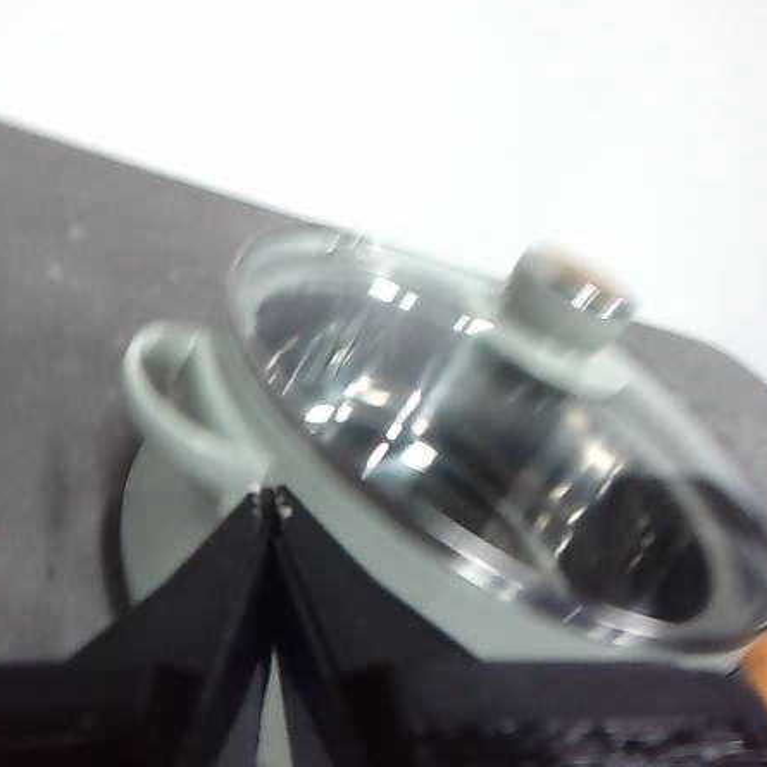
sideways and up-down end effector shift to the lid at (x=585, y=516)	155 millimetres right / 138 millimetres down
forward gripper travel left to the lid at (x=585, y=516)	219 millimetres
